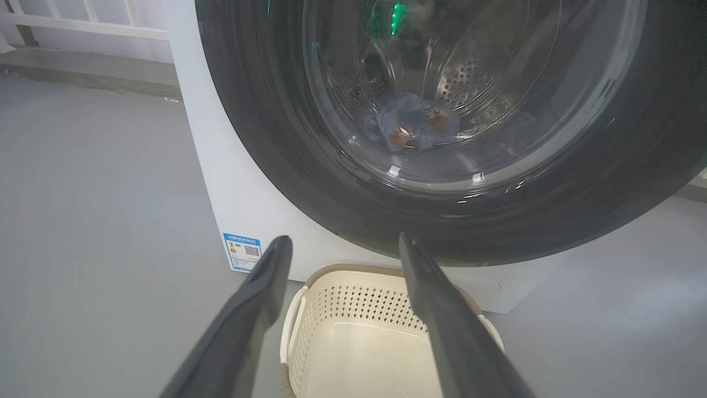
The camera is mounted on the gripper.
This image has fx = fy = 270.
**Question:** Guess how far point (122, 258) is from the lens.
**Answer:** 500 millimeters

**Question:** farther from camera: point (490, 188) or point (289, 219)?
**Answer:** point (289, 219)

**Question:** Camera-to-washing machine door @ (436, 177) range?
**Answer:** 351 millimeters

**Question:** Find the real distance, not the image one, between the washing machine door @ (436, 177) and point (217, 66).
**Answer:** 271 millimeters

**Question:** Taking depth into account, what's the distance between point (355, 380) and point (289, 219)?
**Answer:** 267 millimeters

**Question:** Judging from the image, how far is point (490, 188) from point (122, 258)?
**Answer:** 642 millimeters

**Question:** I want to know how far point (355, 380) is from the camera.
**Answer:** 411 millimeters

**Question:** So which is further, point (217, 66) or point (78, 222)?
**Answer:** point (78, 222)

